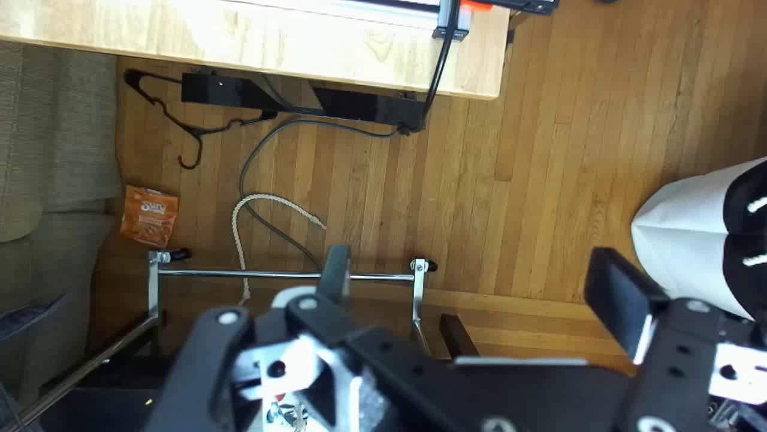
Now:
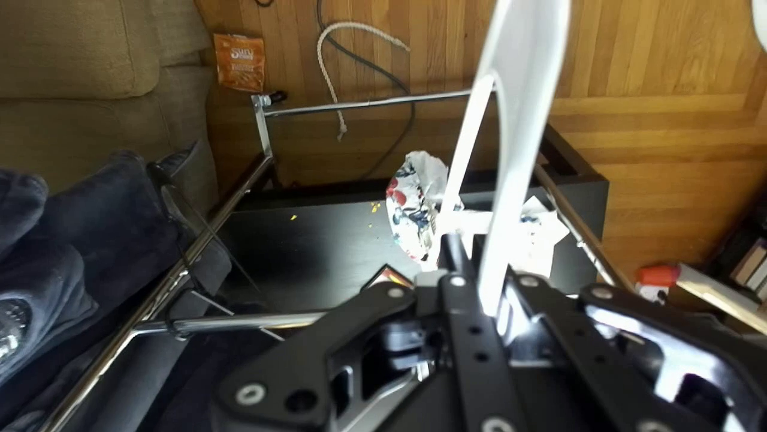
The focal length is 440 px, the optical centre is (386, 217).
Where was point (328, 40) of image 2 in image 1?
[245, 208]
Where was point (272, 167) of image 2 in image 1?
[154, 329]
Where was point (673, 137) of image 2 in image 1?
[575, 343]
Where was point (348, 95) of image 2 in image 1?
[257, 261]
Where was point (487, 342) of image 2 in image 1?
on the gripper
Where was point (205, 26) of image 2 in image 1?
[121, 176]
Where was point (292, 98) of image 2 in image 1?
[197, 257]
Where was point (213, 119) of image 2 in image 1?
[103, 268]
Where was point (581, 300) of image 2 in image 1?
on the gripper
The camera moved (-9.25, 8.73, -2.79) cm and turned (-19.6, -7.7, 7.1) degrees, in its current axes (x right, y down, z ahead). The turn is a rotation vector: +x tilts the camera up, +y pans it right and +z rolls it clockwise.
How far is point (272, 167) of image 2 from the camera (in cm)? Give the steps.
Same point in image 1: (154, 329)
Lens distortion: small
Without the rotation = (154, 329) rotated by (19.6, 7.7, -7.1) degrees = (237, 196)
Disparity in x = 237 - 272 = -35 px
Pixels from centre = 237 - 386 = -149 px
Depth = (focal length * move right - pixels from centre * move ahead) / disparity = (440 * (-9.25) - (-149) * (-2.79)) / (-35) = (-4070 - 415.71) / (-35) = -4485.71 / (-35) = 128.2 cm
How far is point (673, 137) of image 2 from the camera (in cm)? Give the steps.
Same point in image 1: (575, 343)
Lens distortion: small
Without the rotation = (575, 343) rotated by (19.6, 7.7, -7.1) degrees = (649, 164)
Disparity in y = 164 - 137 = 27 px
Pixels from centre = 164 - 217 = -53 px
Depth = (focal length * move down - pixels from centre * move ahead) / disparity = (440 * 8.73 - (-53) * (-2.79)) / 27 = (3841.2 - 147.87) / 27 = 3693.33 / 27 = 136.8 cm
